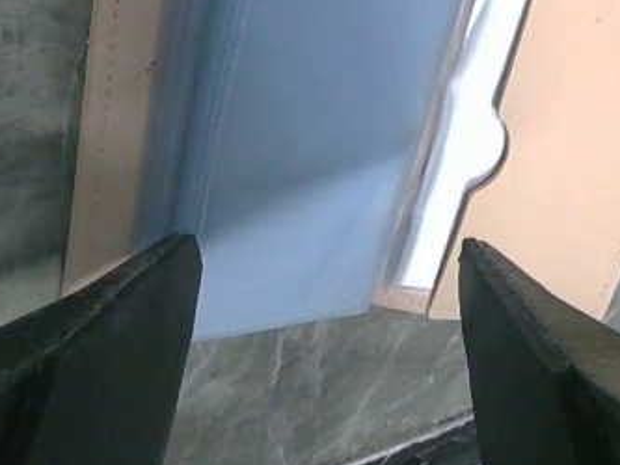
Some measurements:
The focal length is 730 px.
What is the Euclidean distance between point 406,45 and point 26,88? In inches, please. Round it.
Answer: Somewhere around 3 inches.
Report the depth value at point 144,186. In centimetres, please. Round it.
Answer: Roughly 16 centimetres.
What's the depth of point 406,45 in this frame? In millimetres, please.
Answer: About 150 millimetres.
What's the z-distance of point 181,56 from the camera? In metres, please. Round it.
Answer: It's about 0.14 metres away.
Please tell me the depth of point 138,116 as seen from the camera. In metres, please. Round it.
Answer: Somewhere near 0.15 metres.
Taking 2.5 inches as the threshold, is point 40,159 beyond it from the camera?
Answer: yes
